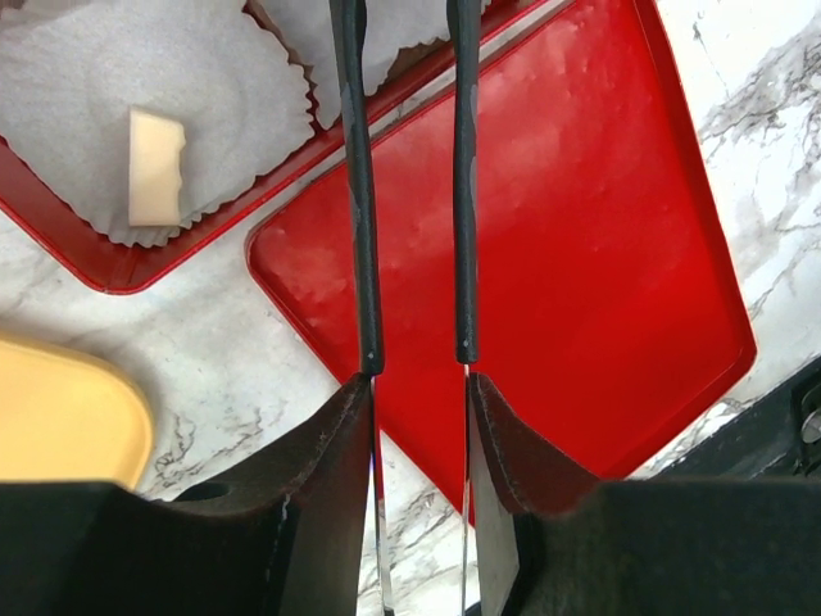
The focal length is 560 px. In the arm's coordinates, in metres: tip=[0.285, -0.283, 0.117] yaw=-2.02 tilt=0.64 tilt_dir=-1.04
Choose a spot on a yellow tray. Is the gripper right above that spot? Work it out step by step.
Yellow tray: pixel (21, 411)
Where the gripper would land: (339, 285)
Offset right in the picture ≈ -0.121 m
Offset up in the picture ≈ -0.035 m
Picture right, in the arm's axes = (cos(yaw), sin(yaw)) = (cos(-2.02), sin(-2.02)) = (-0.434, -0.901)
Picture up, in the arm's axes = (-sin(yaw), cos(yaw)) = (0.901, -0.434)
Move = offset right × picture right + offset up × picture up = -0.121 × (-0.434, -0.901) + (-0.035) × (0.901, -0.434) = (0.021, 0.124) m
Goal = tip + move = (0.285, -0.283) + (0.021, 0.124) = (0.306, -0.159) m
Length of the move = √(0.021² + 0.124²) = 0.126 m
Lined up (within 0.02 m)? 0.126 ≥ 0.02, so no
